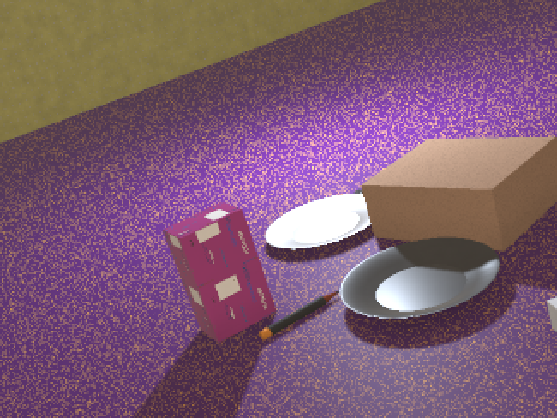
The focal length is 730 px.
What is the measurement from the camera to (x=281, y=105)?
2268mm

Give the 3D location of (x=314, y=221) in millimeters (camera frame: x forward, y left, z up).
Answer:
(1291, -63, -23)

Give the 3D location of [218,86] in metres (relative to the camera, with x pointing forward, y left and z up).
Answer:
(2.944, 0.241, 0.490)

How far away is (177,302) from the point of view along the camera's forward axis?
115.7 cm

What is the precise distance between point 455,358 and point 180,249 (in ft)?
1.216

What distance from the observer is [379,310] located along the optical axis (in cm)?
92.9

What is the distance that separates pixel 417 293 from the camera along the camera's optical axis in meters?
0.956

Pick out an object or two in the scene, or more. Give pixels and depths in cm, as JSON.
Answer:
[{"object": "plate", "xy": [319, 221], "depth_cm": 128.4}]

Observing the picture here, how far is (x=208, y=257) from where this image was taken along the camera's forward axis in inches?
37.96

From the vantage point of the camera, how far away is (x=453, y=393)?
2.479ft

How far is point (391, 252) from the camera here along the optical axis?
1.054 meters

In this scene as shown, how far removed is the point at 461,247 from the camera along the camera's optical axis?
1011 millimetres
